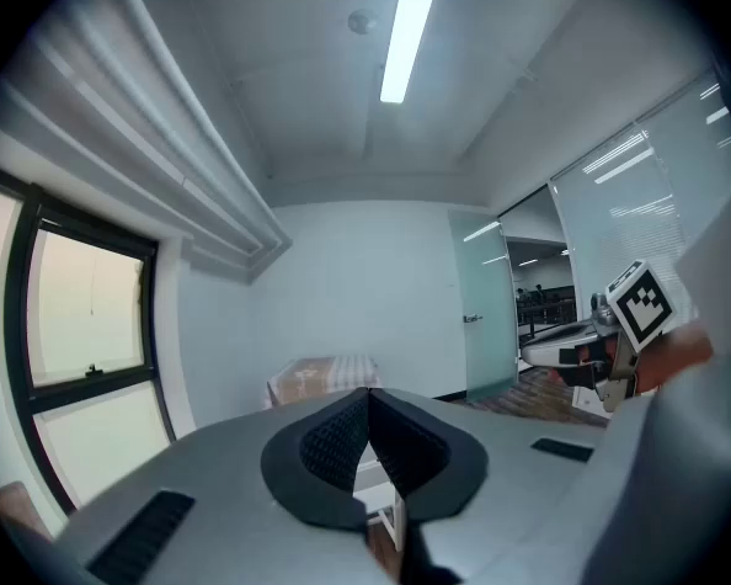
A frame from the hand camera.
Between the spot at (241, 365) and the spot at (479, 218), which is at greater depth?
the spot at (479, 218)
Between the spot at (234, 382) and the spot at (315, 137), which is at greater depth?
the spot at (315, 137)
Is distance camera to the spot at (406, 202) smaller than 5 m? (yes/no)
yes
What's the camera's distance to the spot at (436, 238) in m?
2.18 m
